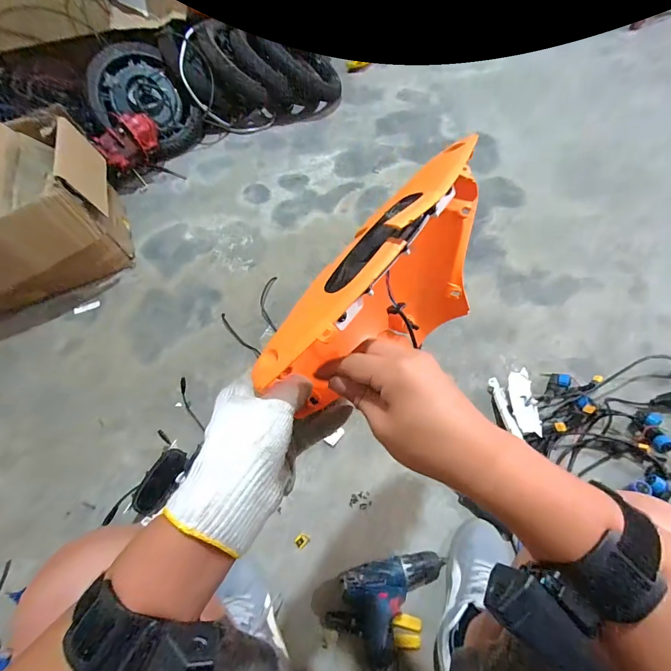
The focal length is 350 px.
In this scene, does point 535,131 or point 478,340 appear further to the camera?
point 535,131

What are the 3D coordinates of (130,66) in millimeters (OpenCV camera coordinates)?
(-707, -928, 1212)

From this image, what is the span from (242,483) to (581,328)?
94.9 cm

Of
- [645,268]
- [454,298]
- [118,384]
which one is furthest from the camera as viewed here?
[645,268]

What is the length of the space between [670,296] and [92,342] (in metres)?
1.510

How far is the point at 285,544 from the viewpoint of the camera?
66.6 cm

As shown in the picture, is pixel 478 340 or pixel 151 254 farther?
pixel 151 254

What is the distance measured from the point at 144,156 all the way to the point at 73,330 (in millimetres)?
639

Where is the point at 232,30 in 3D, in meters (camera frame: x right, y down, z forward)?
(-0.364, -1.076, 1.239)

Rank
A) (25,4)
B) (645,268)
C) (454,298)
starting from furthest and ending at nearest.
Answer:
(25,4) > (645,268) > (454,298)

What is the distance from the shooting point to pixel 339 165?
122.6cm

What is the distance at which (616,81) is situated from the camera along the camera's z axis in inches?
60.34

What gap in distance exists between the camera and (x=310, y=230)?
1.108m

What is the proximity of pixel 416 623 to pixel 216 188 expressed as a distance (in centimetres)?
130.7

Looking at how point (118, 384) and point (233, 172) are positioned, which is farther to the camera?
point (233, 172)

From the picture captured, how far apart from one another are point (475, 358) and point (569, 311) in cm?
29.3

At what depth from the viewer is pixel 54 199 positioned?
2.598ft

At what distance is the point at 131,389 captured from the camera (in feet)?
2.837

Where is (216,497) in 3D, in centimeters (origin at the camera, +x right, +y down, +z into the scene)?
(-7.6, 10.4, 22.5)

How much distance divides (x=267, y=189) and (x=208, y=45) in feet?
1.805

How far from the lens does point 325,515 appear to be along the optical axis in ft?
2.294

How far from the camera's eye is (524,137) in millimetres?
1265

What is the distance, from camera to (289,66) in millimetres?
1348
